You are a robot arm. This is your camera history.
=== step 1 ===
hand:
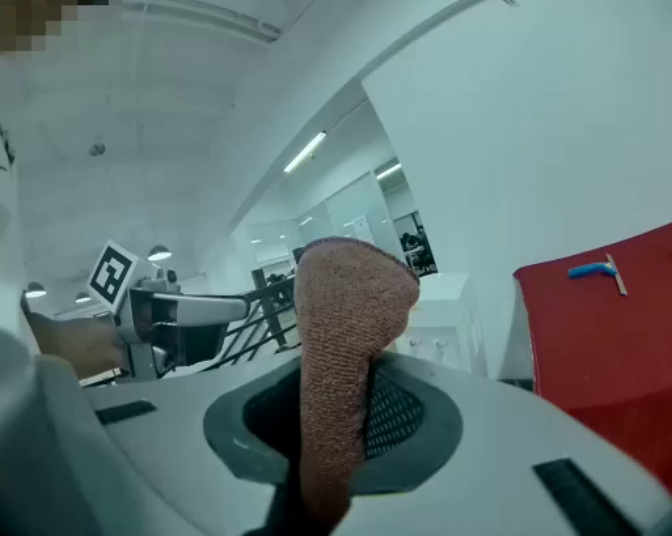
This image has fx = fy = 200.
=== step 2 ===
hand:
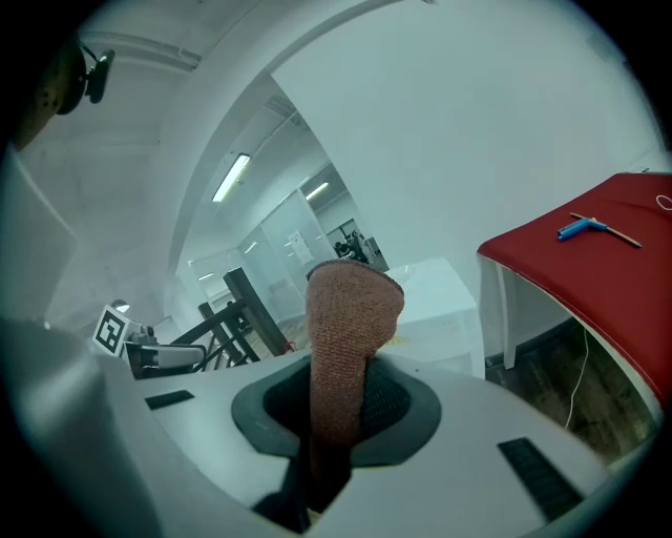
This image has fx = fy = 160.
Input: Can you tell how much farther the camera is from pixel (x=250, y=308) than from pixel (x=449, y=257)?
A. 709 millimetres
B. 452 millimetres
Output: A
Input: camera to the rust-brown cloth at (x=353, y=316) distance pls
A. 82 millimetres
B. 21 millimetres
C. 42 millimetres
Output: A
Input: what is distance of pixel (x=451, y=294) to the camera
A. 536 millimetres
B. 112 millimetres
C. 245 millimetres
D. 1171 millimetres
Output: C
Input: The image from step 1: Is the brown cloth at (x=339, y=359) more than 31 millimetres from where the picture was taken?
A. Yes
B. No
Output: A
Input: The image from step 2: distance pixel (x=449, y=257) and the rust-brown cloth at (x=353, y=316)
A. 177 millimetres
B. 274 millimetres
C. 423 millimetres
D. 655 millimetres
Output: D
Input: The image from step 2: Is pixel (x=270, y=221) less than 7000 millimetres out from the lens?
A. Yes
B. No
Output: A
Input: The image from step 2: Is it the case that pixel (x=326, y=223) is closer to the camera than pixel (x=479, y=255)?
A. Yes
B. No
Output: B
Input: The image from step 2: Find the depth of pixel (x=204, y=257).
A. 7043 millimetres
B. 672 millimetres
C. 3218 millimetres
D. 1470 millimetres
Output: C
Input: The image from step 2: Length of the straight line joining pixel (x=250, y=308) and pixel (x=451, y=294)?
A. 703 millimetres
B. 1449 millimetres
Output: B
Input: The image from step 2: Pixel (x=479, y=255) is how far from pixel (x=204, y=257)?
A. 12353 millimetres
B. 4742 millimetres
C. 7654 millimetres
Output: B
